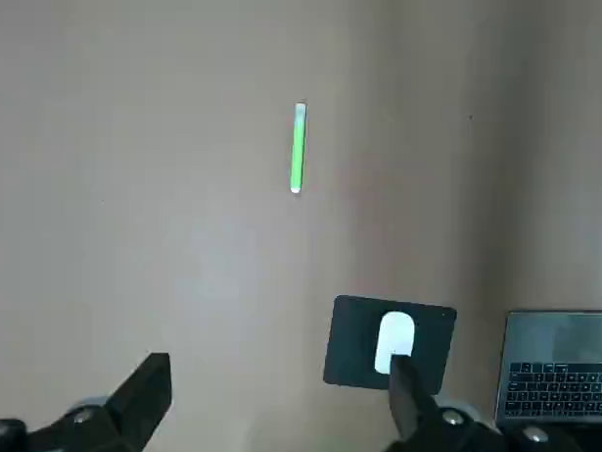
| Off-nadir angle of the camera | 9° |
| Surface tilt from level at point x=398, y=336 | 0° |
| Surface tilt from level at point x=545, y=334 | 0° |
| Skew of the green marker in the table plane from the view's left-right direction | 86° |
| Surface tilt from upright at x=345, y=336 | 90° |
